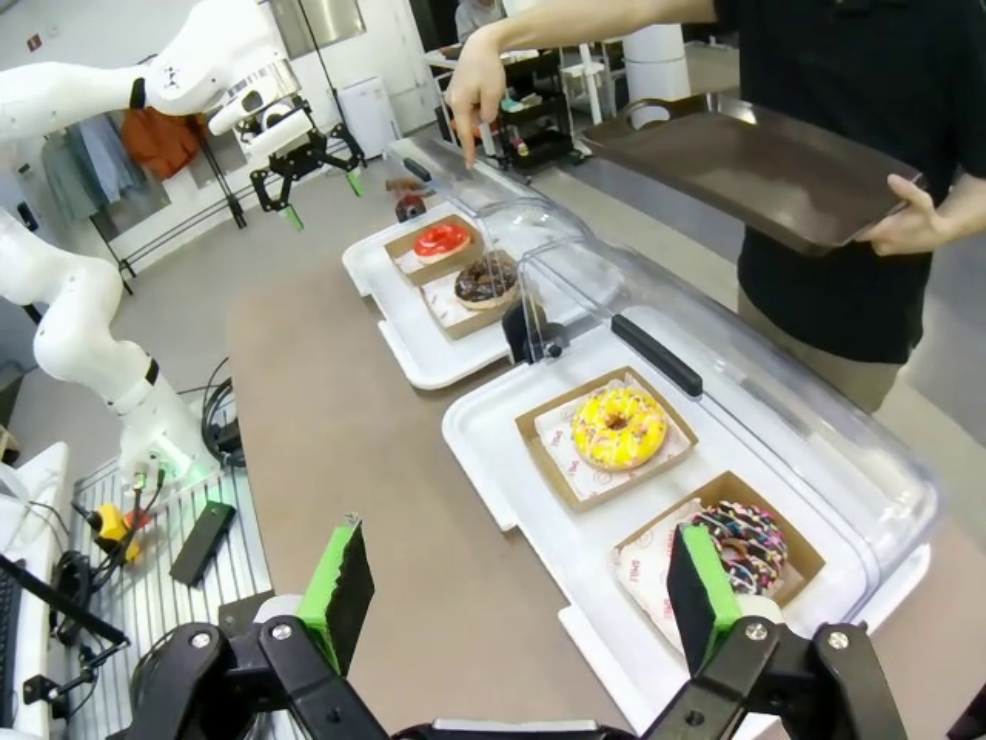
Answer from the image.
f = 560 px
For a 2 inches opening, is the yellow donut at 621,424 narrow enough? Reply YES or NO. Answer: NO
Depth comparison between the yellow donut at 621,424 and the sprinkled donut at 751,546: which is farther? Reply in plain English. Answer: The yellow donut.
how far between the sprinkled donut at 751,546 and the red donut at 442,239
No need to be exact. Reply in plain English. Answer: Best guess: 26 inches.
